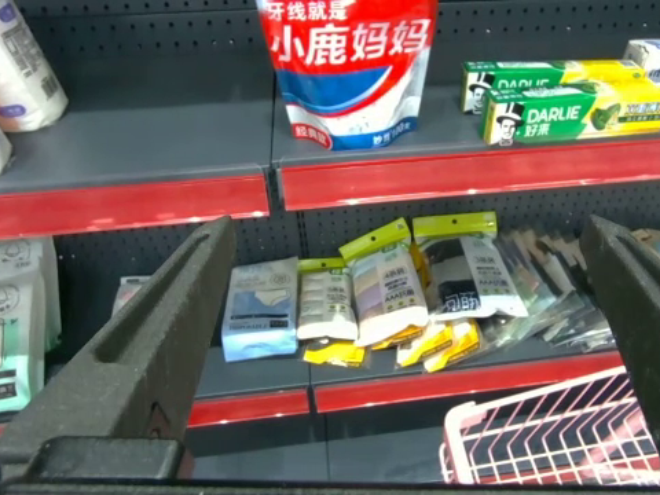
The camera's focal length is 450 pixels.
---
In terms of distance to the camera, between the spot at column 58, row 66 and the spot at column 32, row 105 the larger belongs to the spot at column 58, row 66.
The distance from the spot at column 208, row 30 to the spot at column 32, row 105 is 0.239 metres.
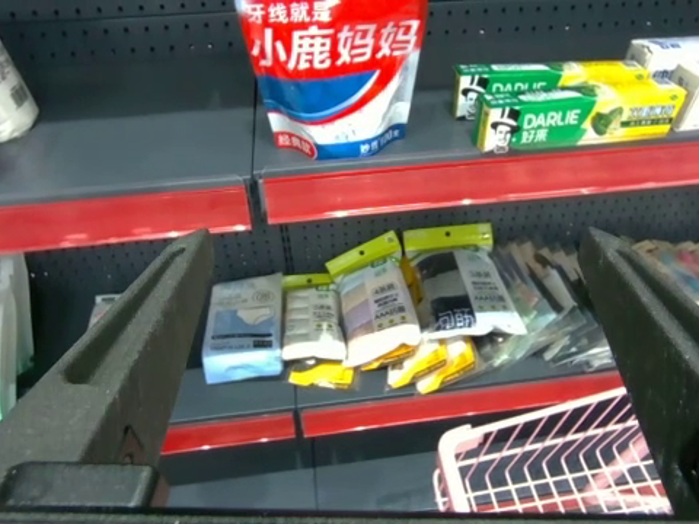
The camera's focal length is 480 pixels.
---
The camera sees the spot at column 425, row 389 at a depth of 0.719 metres.
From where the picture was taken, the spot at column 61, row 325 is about 0.816 metres away.
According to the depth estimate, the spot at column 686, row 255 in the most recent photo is 0.885 metres from the camera.
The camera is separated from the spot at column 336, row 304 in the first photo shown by 0.778 metres.
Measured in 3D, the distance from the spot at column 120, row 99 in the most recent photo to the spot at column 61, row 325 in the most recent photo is 0.461 metres.
